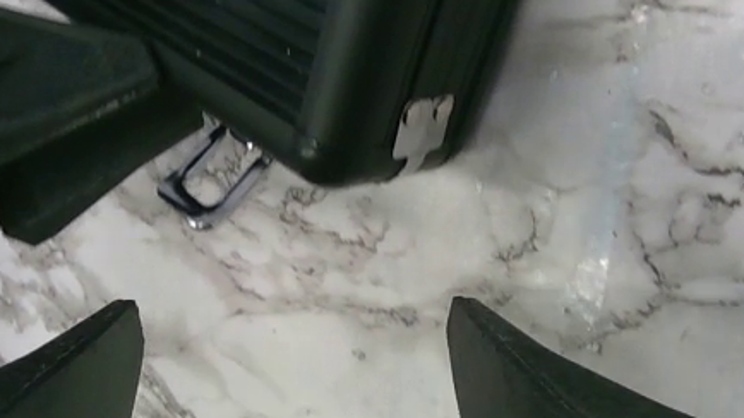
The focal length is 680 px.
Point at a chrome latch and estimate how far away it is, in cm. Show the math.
Position in the image: (422, 131)
Opposite edges: (411, 171), (431, 98)
Size in the image = sqrt((431 - 411)^2 + (171 - 98)^2) = 76 px
Real size ≈ 2.0 cm
Distance from the camera = focal length * real size / size in the image = 680 * 2.0 / 76 = 17.9 cm
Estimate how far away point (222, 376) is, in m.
0.304
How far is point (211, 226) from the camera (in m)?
0.288
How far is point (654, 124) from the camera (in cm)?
16.1
